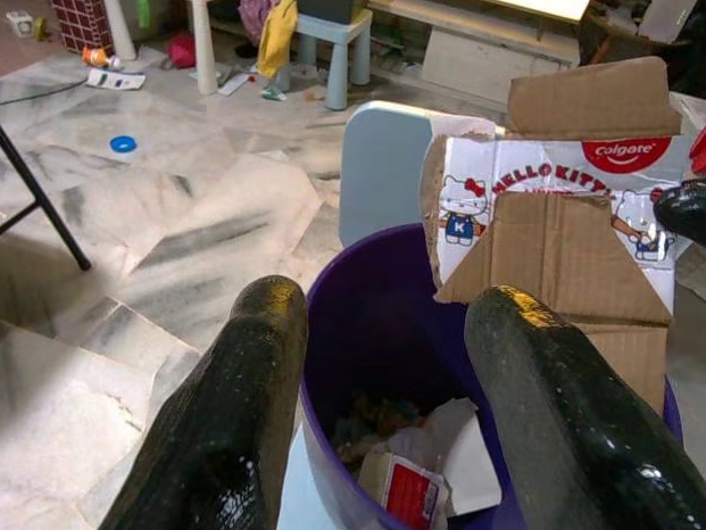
the spot at pixel (x=650, y=198) depth (from camera): 0.20m
the spot at pixel (x=123, y=139) depth (from camera): 1.37m
3D distance between the spot at pixel (x=468, y=210) and the spot at pixel (x=119, y=247): 1.04m
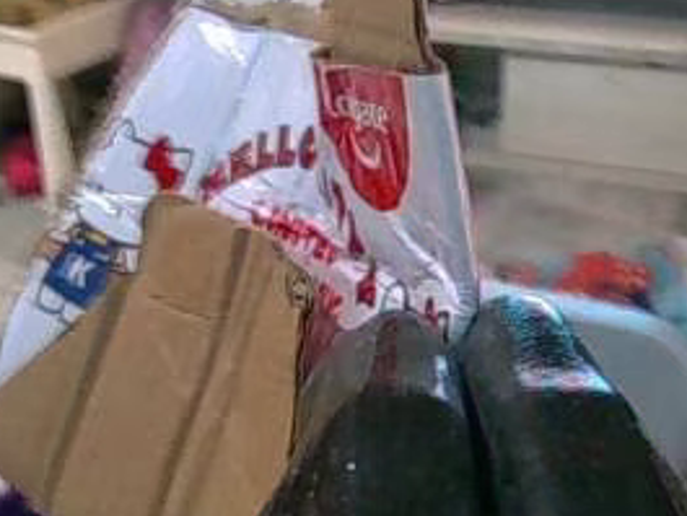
the spot at pixel (x=22, y=413) depth (from camera): 0.17m
the spot at pixel (x=177, y=232) depth (from camera): 0.16m
3D distance between the spot at pixel (x=47, y=369) and the spot at pixel (x=364, y=304): 0.06m
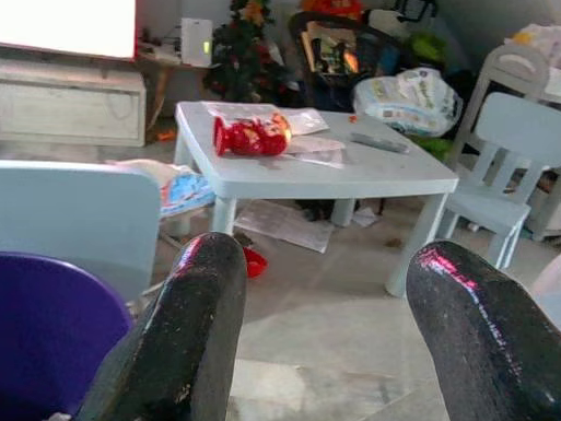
the spot at pixel (x=534, y=328) depth (from camera): 0.06m
the spot at pixel (x=319, y=405) depth (from camera): 1.01m
3D distance between the spot at pixel (x=241, y=303) and the spot at pixel (x=236, y=176): 0.87m
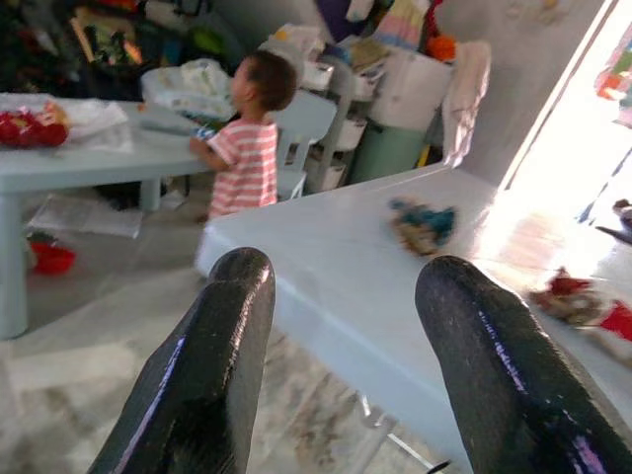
the spot at pixel (x=87, y=368) depth (from camera): 0.96m
the spot at pixel (x=228, y=147) depth (from camera): 1.07m
3D distance between the spot at pixel (x=111, y=149) and the spot at pixel (x=255, y=292): 1.12m
